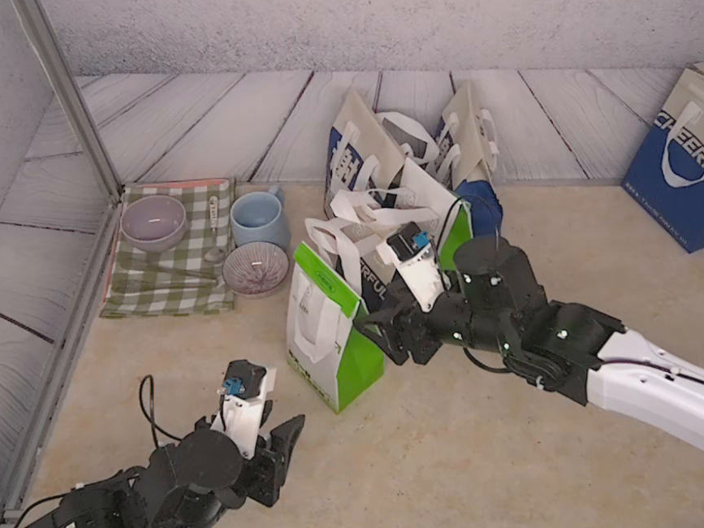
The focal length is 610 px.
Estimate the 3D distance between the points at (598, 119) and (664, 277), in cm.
31.5
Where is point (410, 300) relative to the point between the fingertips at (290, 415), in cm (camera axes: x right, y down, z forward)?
13.6, -13.8, -4.8
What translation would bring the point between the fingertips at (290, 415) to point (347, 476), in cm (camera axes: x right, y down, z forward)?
6.0, 13.5, 16.0
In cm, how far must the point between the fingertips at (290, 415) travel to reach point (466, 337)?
23.0
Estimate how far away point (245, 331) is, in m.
1.02
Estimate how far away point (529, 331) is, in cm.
58.2
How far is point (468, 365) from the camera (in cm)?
69.3
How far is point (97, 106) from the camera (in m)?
1.12
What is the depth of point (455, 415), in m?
0.93
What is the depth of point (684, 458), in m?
0.88
